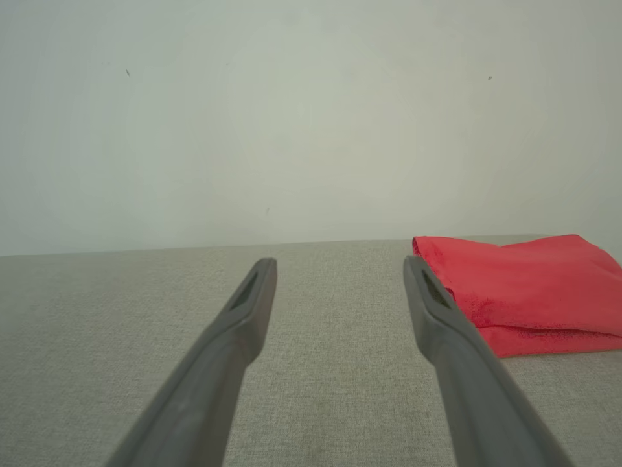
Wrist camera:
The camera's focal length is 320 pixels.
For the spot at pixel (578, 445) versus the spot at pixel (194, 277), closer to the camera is the spot at pixel (578, 445).
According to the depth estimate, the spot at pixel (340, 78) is 50.9 centimetres from the camera.
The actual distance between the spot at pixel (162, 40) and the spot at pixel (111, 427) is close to 53.6 centimetres.
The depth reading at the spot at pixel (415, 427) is 18.4 centimetres.
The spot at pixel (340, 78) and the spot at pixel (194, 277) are 36.5 centimetres apart.
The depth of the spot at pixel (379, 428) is 18.7 centimetres.
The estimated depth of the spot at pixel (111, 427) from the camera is 21.4 centimetres.
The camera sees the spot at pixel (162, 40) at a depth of 53.0 centimetres.
